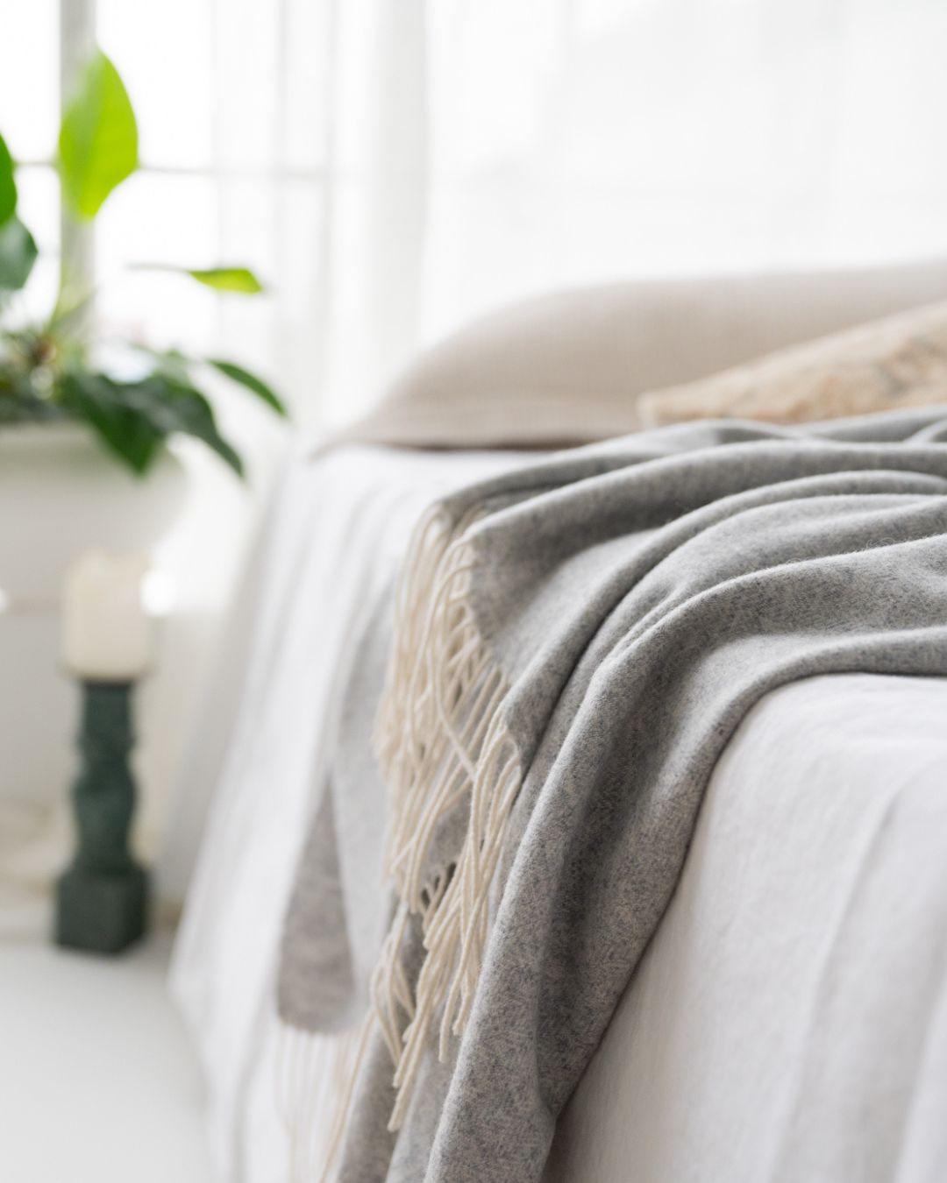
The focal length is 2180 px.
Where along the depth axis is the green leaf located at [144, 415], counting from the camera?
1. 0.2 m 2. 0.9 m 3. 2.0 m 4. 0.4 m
3.

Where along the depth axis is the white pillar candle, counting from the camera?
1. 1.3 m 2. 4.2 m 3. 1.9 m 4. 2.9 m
3.

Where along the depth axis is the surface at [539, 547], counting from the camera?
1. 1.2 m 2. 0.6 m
1.

